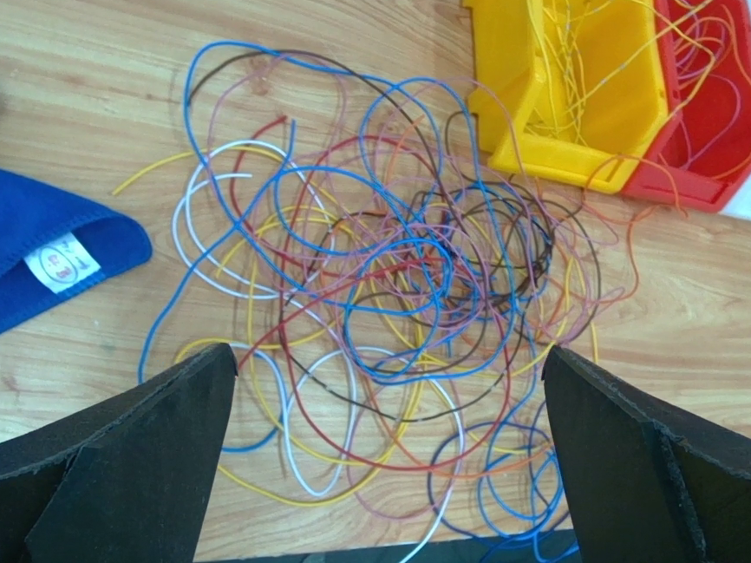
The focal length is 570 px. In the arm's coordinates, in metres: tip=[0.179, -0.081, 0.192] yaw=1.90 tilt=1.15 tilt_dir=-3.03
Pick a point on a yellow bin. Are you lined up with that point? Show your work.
Yellow bin: pixel (590, 9)
Where the gripper would land if it went straight down: (245, 390)
Gap right in the picture ≈ 0.252 m
Gap up in the picture ≈ 0.317 m
Picture right, in the arm's axes = (cos(yaw), sin(yaw)) = (cos(1.90), sin(1.90)) = (-0.323, 0.946)
Picture up, in the arm's axes = (-sin(yaw), cos(yaw)) = (-0.946, -0.323)
Move = gap right · picture right + gap up · picture up = 0.252 · (-0.323, 0.946) + 0.317 · (-0.946, -0.323) = (-0.381, 0.136) m
Goal = tip + move = (0.179, -0.081) + (-0.381, 0.136) = (-0.202, 0.055) m
Distance to move = √((-0.381)² + 0.136²) = 0.405 m
Lined up (within 0.02 m)? 0.405 ≥ 0.02, so no
